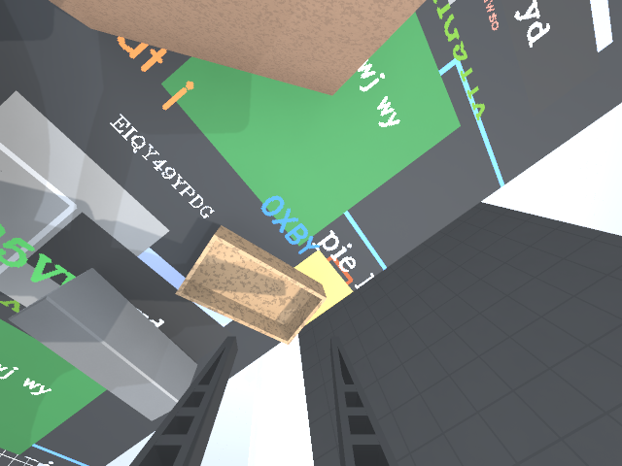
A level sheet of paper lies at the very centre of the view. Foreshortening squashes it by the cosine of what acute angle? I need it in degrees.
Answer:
21°
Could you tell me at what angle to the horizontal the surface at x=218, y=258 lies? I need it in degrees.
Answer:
0°
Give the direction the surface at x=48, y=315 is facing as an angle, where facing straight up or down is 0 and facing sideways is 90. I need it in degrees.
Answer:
0°
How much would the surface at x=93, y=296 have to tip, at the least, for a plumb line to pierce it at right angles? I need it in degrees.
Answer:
90°
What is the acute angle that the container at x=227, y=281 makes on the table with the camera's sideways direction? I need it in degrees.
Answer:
37°
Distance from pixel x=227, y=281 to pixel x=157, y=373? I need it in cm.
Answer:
6.4 cm
